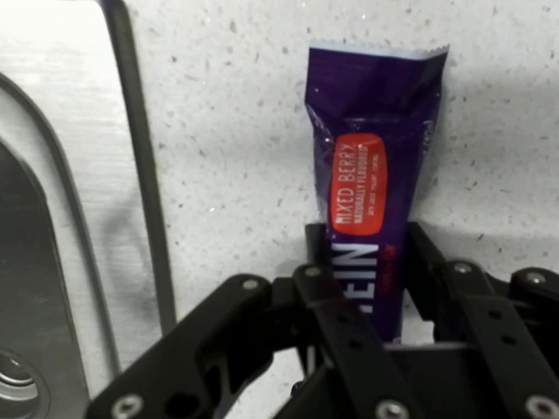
Q: Report the depth value at the spot at pixel [428, 21]. Measure in metres. Just the number.
A: 0.145
Q: What distance separates the spot at pixel [146, 18] from the camera in metres? Just the number.
A: 0.149
Q: Would you say the spot at pixel [240, 263] lies more than 0.4 metres from where the camera is? Yes or no?
A: no
Q: hey which is further back, the spot at pixel [198, 240] or the spot at pixel [510, 41]
A: spot at pixel [198, 240]
